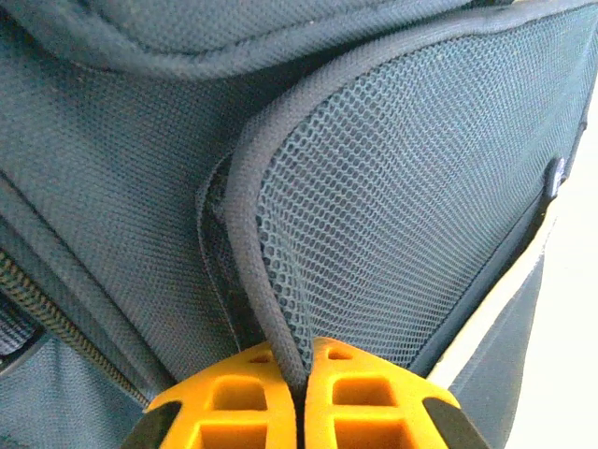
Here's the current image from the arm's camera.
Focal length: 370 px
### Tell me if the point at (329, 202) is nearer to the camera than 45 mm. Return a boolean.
False

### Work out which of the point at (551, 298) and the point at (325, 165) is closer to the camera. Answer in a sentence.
Between the point at (551, 298) and the point at (325, 165), the one that comes first in depth is the point at (325, 165).

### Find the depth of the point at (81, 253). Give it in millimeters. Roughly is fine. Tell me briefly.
The depth at the point at (81, 253) is 78 mm.

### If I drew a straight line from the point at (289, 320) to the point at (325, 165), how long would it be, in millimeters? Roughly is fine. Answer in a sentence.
The segment joining the point at (289, 320) and the point at (325, 165) has a length of 33 mm.

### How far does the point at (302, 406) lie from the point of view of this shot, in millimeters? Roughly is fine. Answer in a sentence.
From the viewpoint of this photo, the point at (302, 406) is 69 mm away.

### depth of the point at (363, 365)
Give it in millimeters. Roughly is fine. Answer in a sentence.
From where the picture was taken, the point at (363, 365) is about 75 mm away.

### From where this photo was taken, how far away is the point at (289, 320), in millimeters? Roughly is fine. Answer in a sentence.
Along the camera's viewing axis, the point at (289, 320) is 72 mm out.

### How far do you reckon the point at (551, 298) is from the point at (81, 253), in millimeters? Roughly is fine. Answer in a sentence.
The straight-line distance between the point at (551, 298) and the point at (81, 253) is 732 mm.

